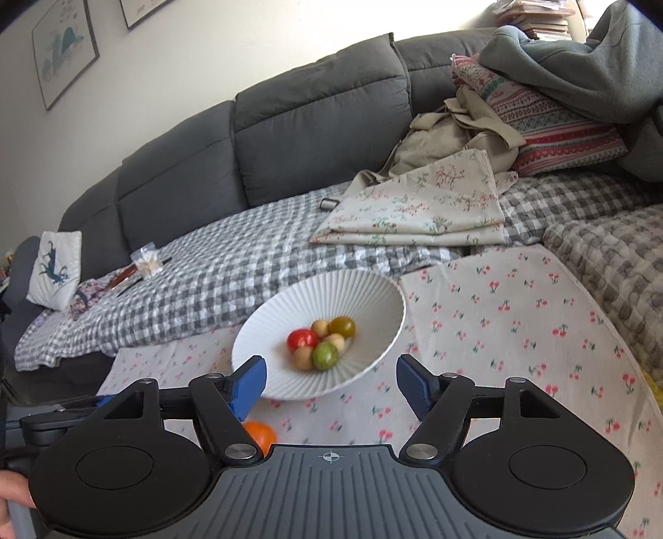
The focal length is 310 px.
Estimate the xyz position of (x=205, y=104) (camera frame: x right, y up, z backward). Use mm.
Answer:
(-513, 737, -1017)

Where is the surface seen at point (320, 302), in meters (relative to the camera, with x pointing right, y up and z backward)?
(-0.017, -0.021, -0.428)

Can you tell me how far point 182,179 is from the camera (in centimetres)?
95.7

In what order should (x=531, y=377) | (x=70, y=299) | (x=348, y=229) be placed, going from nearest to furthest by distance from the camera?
(x=531, y=377) < (x=348, y=229) < (x=70, y=299)

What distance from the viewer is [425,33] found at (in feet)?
2.682

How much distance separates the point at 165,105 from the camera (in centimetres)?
101.7

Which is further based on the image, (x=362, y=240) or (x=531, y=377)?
(x=362, y=240)

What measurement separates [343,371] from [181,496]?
270 mm

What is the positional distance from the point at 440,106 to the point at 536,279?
682 millimetres

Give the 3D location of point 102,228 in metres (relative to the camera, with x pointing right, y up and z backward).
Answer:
(-0.995, 0.255, -1.054)

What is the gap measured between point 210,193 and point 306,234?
0.568 meters

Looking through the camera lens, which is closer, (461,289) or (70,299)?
(461,289)

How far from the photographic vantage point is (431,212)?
0.486 m

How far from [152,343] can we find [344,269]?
0.404m

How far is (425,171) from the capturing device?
0.547 meters

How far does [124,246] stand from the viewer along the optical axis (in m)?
1.081

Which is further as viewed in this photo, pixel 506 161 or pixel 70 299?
pixel 70 299

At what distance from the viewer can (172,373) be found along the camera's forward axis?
44.1 centimetres

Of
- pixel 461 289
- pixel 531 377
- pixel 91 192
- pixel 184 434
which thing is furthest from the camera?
pixel 91 192

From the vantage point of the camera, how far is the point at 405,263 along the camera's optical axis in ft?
1.385

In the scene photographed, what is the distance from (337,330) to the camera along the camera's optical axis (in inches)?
14.22

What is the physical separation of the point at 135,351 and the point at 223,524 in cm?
63.4

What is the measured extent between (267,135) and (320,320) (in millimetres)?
733
